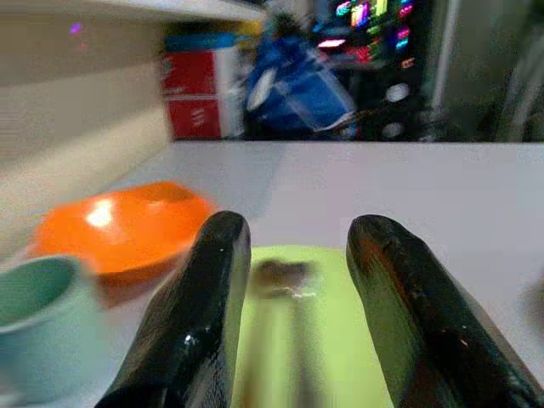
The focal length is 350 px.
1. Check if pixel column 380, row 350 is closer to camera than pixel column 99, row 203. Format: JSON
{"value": true}
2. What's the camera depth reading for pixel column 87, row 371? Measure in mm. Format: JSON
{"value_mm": 264}
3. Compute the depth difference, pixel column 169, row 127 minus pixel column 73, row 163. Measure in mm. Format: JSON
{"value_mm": 300}
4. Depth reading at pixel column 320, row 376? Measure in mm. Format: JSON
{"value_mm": 237}
